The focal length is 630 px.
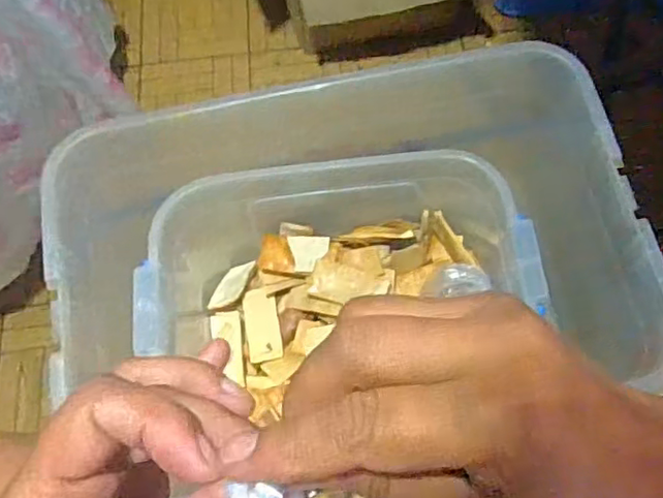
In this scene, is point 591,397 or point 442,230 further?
point 442,230

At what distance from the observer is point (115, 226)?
0.605 m

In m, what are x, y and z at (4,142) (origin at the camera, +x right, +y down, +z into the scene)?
(-0.407, -0.136, 0.871)

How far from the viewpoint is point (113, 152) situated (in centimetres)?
58.6

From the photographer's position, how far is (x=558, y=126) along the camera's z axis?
23.30 inches

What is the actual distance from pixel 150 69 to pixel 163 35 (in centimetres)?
8.2

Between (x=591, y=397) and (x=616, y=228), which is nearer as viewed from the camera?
(x=591, y=397)

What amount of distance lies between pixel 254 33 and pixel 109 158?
73.9 centimetres

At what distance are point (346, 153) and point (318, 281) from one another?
13.7cm

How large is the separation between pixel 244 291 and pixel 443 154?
0.878ft

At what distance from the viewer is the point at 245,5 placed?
126.8 centimetres

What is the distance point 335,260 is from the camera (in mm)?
669

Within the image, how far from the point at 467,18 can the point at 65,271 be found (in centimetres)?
93.5

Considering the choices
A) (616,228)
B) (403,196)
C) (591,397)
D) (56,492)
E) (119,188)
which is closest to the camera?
(591,397)

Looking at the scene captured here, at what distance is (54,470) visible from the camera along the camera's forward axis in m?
0.189

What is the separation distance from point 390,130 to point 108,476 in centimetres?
51.3

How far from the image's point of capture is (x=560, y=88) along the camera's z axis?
0.561 metres

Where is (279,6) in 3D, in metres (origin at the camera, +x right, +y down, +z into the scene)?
(-0.088, -0.449, 1.200)

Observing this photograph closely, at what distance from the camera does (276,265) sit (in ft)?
2.210

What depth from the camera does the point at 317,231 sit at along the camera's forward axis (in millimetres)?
710

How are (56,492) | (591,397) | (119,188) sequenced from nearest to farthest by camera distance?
(591,397) < (56,492) < (119,188)

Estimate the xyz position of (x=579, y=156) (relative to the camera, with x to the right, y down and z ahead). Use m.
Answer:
(0.236, -0.087, 0.571)
